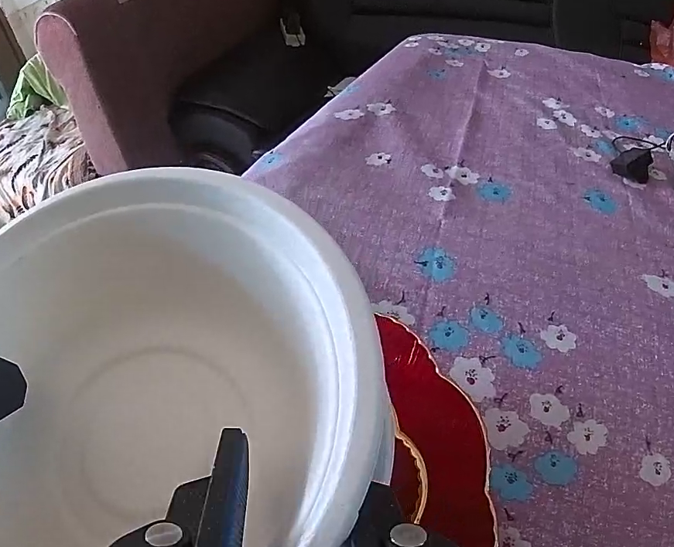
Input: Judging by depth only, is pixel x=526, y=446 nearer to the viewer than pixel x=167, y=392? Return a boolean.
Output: False
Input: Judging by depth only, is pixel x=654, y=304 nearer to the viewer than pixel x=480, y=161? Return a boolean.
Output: True
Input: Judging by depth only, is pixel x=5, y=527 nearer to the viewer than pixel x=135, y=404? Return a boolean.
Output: True
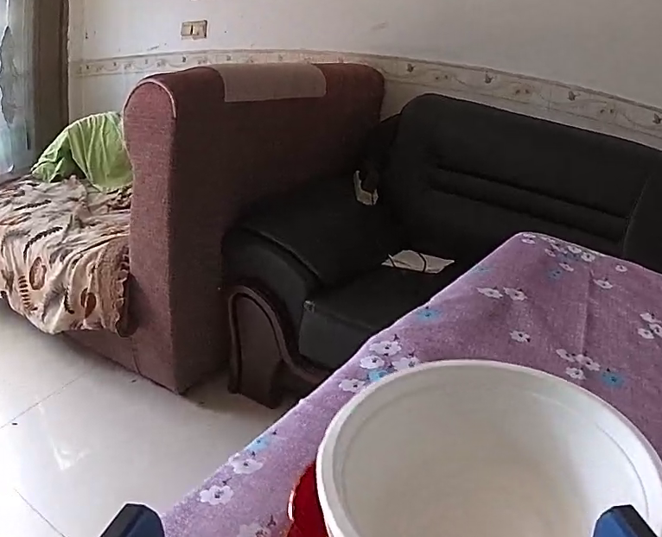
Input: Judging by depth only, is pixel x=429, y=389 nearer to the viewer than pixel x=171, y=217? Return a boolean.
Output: True
